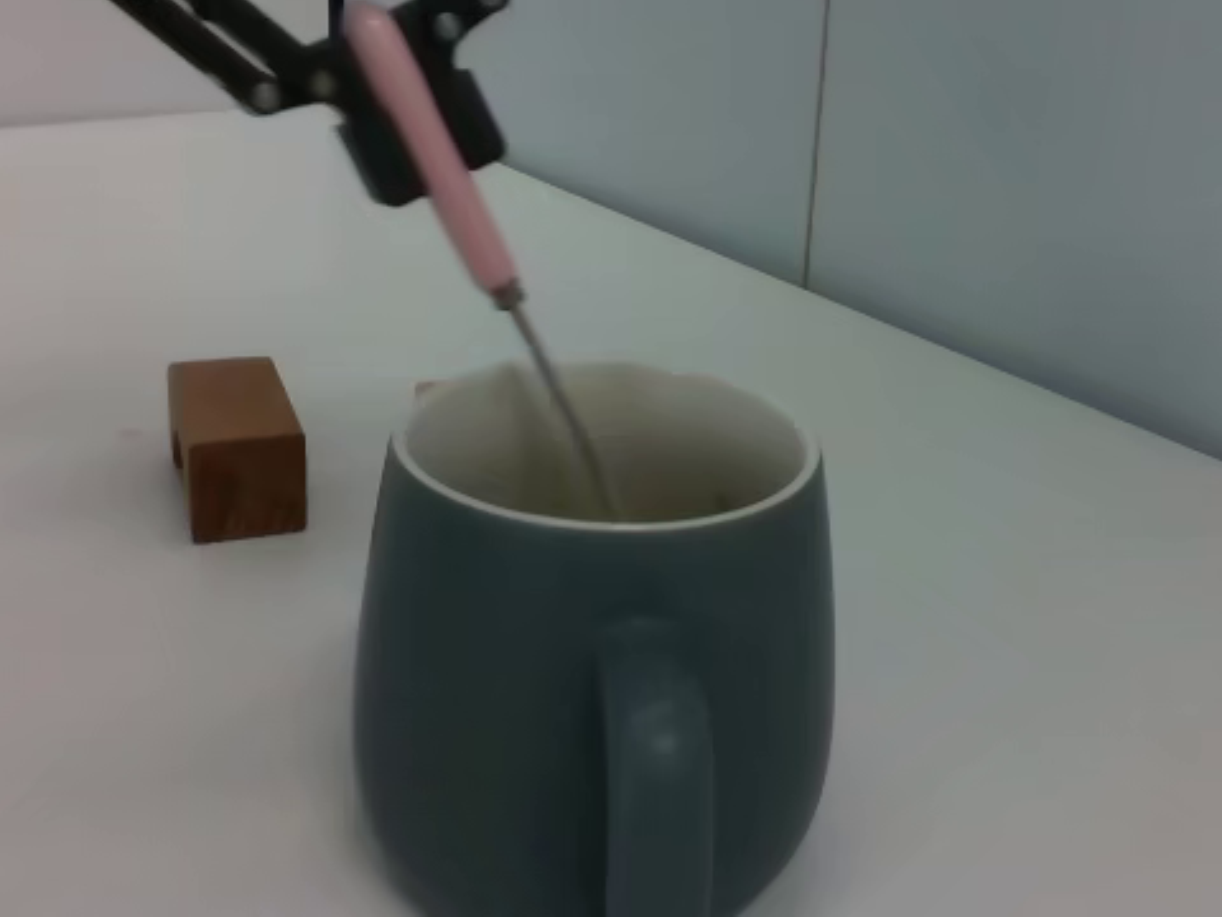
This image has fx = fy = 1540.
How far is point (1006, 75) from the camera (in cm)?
56.6
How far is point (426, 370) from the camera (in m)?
0.538
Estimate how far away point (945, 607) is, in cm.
41.0
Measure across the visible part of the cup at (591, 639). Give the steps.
True size ≈ 8.4 cm
Opposite edges: (360, 639), (833, 639)
Apparent size = 833 - 360 = 473 px
